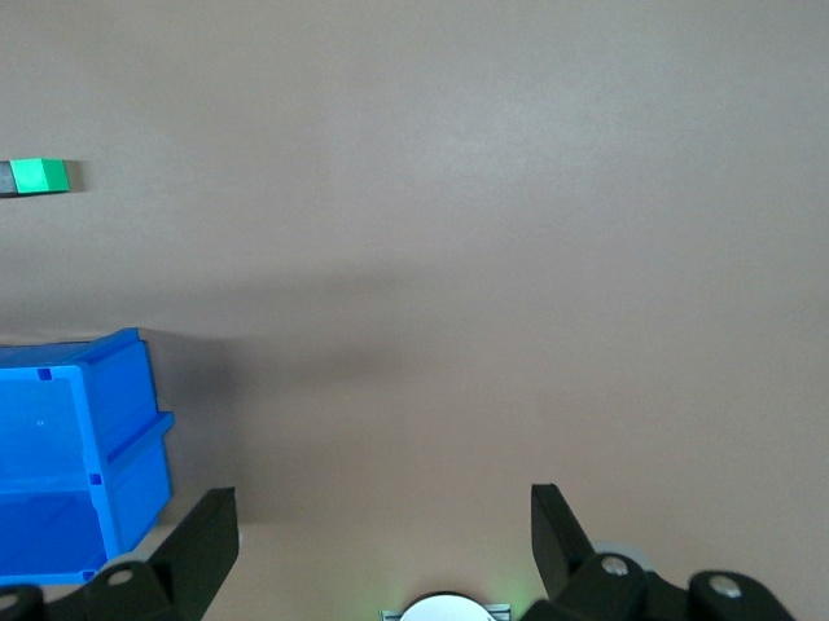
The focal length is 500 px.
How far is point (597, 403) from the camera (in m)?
0.637
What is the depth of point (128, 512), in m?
0.561
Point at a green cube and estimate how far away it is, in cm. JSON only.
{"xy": [35, 175], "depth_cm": 54.6}
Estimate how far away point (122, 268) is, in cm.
61.1
